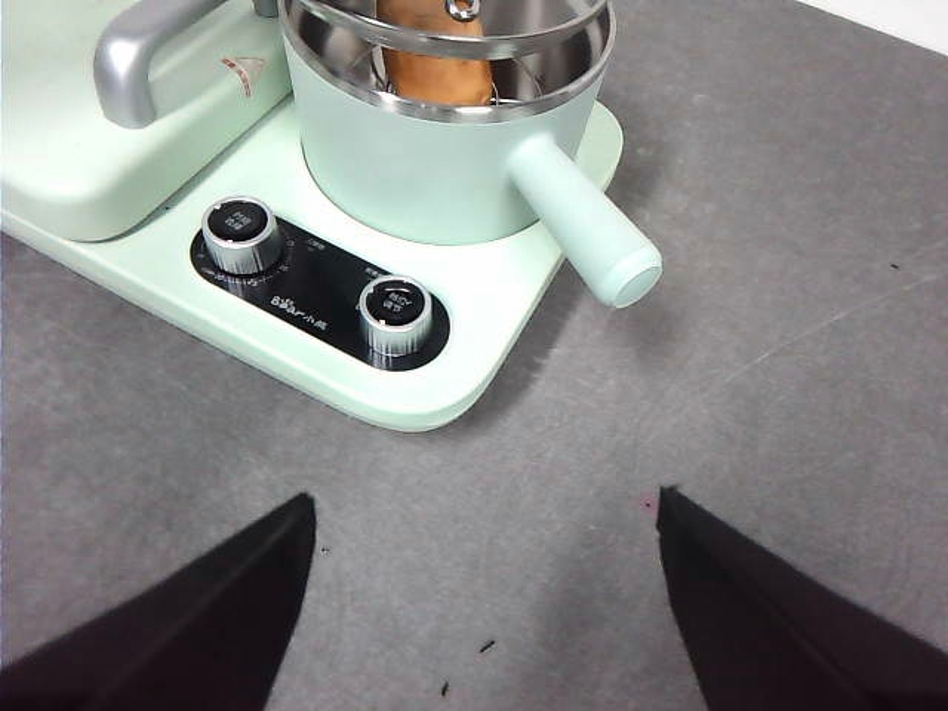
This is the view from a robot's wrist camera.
After a 0.1 metres push forward along its pointing axis, is the end effector still shy of the steamer @ x=431, y=163? Yep.
what's the in-plane offset to the steamer @ x=431, y=163 from the tool tip's line
Reply in plain English. You point straight at the steamer @ x=431, y=163 after moving 0.025 metres left and 0.043 metres up.
What lateral offset separates the orange-brown potato @ x=434, y=71 from the gripper's fingertips? Reply in plain English. The left/right displacement of the orange-brown potato @ x=434, y=71 relative to the tool tip is 0.024 metres left.
How far should the end effector advance along its axis to be level with the orange-brown potato @ x=434, y=71? Reply in plain English. In the gripper's forward direction, the gap from the tips to the orange-brown potato @ x=434, y=71 measures 0.233 metres.
